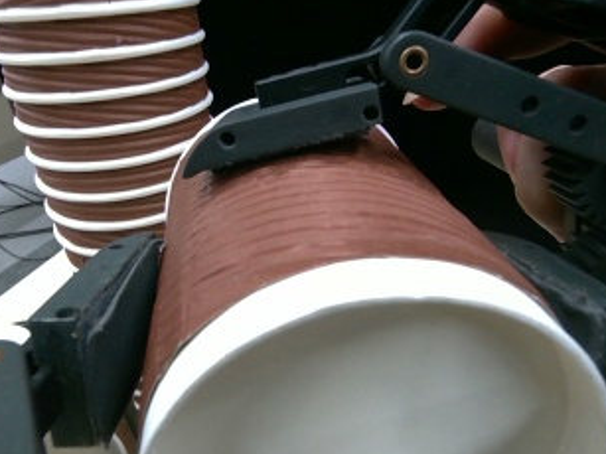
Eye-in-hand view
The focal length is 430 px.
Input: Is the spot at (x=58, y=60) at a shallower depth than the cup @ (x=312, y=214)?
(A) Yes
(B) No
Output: (B) No
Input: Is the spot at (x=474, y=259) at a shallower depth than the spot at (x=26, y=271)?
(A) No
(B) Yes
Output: (B) Yes
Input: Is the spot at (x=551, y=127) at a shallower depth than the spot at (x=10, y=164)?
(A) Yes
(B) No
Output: (A) Yes
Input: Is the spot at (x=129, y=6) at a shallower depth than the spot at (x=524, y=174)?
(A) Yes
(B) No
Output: (B) No
